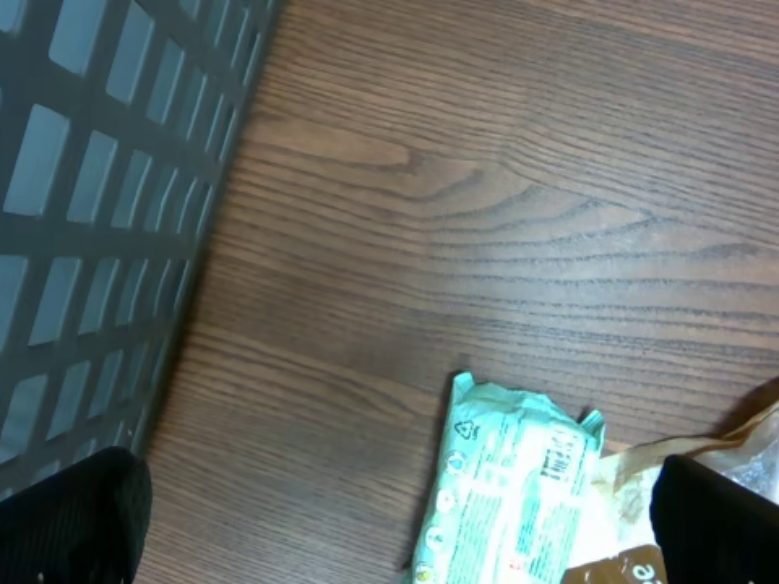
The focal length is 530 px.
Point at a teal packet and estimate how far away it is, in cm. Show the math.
Position in the image: (518, 455)
Endpoints: (436, 477), (578, 512)
Apparent span = sqrt((578 - 436)^2 + (512 - 477)^2) = 146 px
Real span: about 7.1 cm
Depth = focal length * real span / apparent span = 530 * 7.1 / 146 = 25.8 cm
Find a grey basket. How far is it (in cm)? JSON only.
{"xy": [60, 106], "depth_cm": 13.0}
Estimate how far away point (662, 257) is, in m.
0.273
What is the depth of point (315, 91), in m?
0.284
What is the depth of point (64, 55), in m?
0.126
